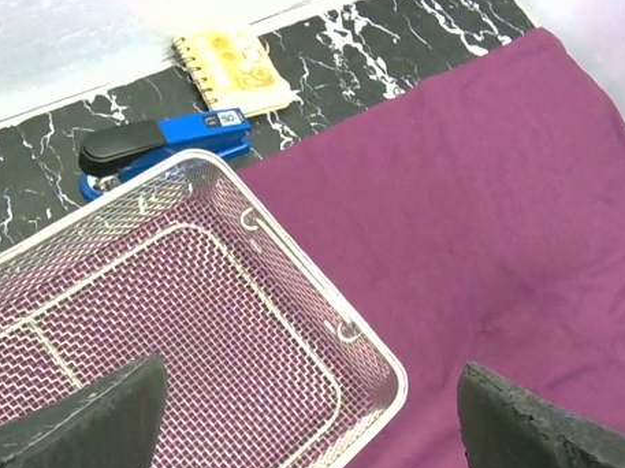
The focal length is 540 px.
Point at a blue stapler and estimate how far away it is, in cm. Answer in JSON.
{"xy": [115, 155], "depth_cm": 40.2}
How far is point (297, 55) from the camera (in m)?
0.547
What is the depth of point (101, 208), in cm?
37.9
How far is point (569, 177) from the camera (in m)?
0.581
